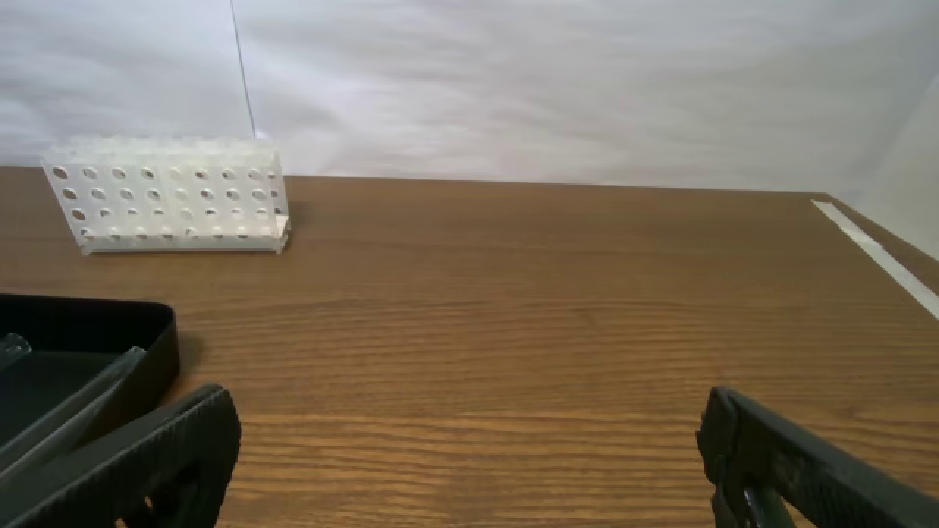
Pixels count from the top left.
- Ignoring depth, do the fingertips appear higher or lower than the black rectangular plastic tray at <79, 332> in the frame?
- In the frame, the fingertips appear lower than the black rectangular plastic tray at <79, 332>.
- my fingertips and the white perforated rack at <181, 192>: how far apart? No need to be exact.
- Around 42cm, I'd say.
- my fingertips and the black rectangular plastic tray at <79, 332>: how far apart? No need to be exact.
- Around 34cm, I'd say.
